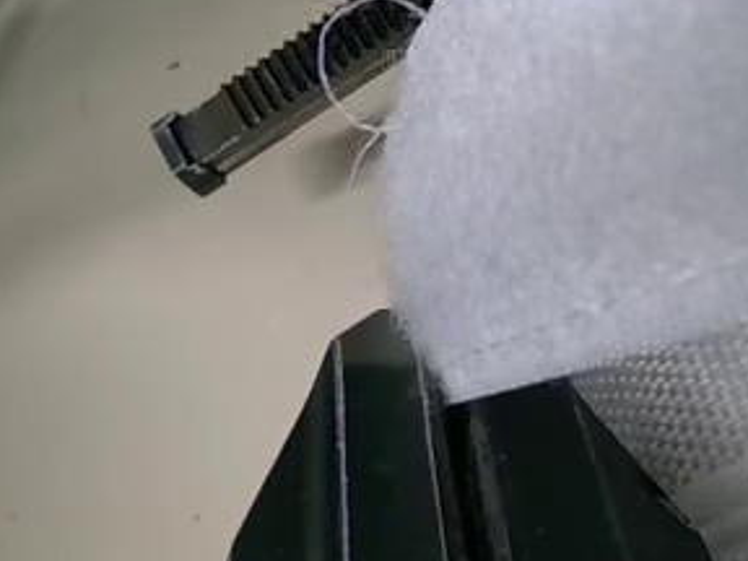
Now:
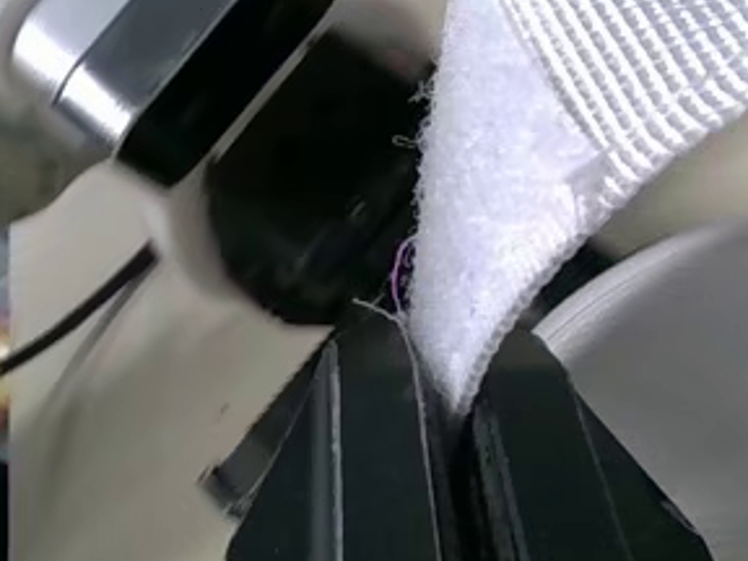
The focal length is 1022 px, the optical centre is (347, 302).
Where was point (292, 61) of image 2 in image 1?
out of view
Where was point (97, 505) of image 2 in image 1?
[34, 132]
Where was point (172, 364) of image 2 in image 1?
out of view
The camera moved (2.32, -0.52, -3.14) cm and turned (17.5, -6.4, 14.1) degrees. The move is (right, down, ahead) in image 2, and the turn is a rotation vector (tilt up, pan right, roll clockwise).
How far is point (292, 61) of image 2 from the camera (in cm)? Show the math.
In image 1: out of view, so can't triangulate
Depth by eye ≈ 16.1 cm
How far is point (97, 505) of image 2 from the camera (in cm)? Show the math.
In image 1: (34, 132)
Lens distortion: small
With the camera's turn undone = (34, 132) rotated by (-17.5, 6.4, -14.1) degrees = (160, 510)
Parallax in x = 160 − 97 = 63 px
Pixels from centre = 160 − 347 = -187 px
Depth = (focal length × move right − pixels from centre × move ahead) / parallax = (1022 × 2.32 − (-187) × (-3.14)) / 63 = (2371.04 − 587.18) / 63 = 1783.86 / 63 = 28.3 cm
